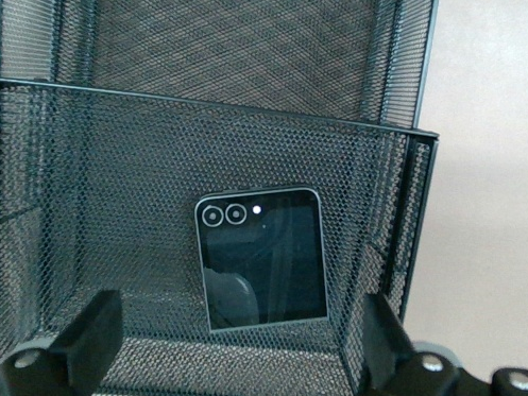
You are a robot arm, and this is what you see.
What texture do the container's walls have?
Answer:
Fine wire mesh
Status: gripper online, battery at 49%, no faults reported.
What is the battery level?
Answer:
49%
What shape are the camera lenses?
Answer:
The camera lenses are round.
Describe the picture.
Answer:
A small, squarish black phone with two camera lenses lies in a black wire mesh basket, with dark gripper fingers at the bottom edges and a pale surface to the right.
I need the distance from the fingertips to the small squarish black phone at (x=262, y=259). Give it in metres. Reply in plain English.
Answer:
Estimated at 0.072 m.
